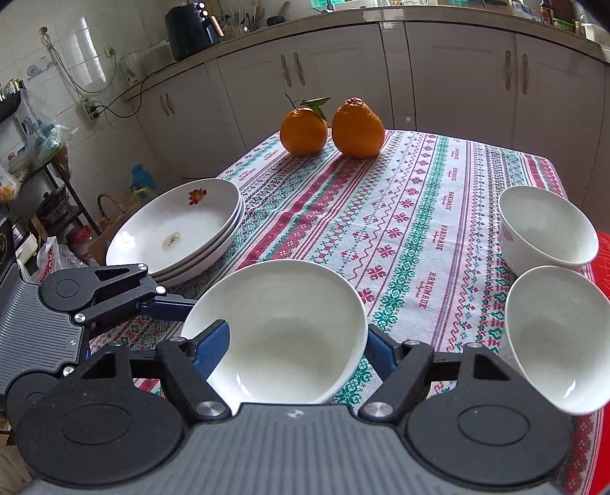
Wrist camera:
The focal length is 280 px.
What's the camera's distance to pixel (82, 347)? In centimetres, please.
11.9 centimetres
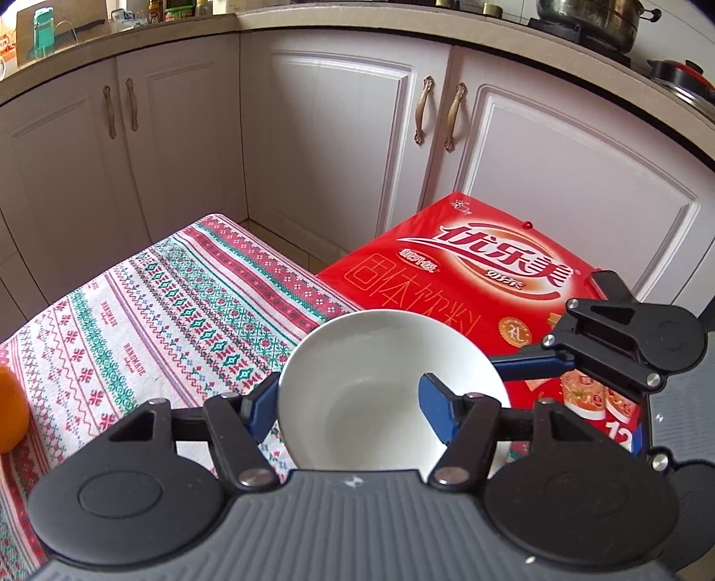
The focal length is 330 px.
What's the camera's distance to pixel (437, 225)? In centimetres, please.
43.9 centimetres
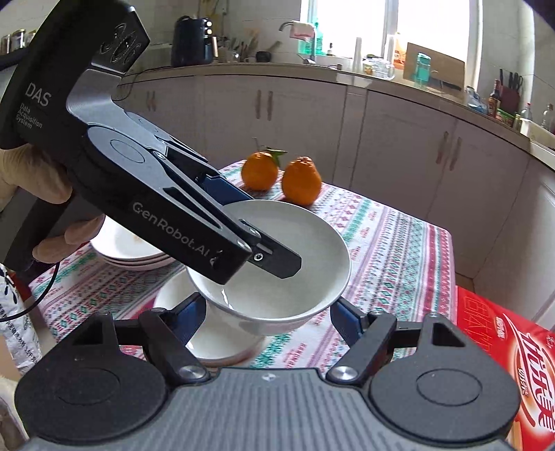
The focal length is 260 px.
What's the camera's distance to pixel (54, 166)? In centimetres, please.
8.2 centimetres
